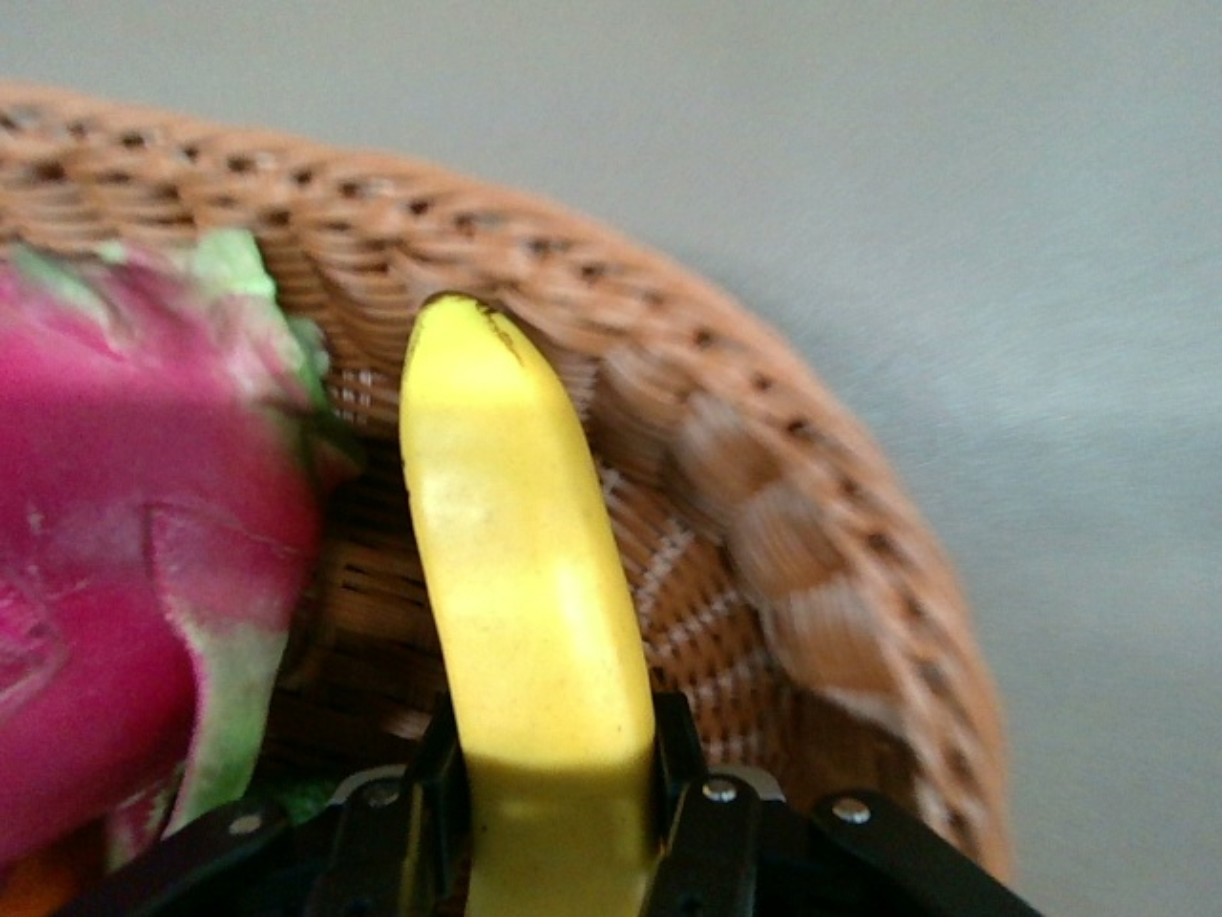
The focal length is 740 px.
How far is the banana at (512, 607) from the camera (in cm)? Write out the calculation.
Actual size ≈ 3.4 cm
Opposite edges: (435, 619), (626, 591)
Size in pixels = √((626 - 435)² + (619 - 591)²) = 193 px
Distance from the camera = focal length · actual size / size in pixels = 740 · 3.4 / 193 = 13.0 cm
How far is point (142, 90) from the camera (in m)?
0.21
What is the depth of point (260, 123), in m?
0.21
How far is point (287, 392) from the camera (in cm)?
15.0
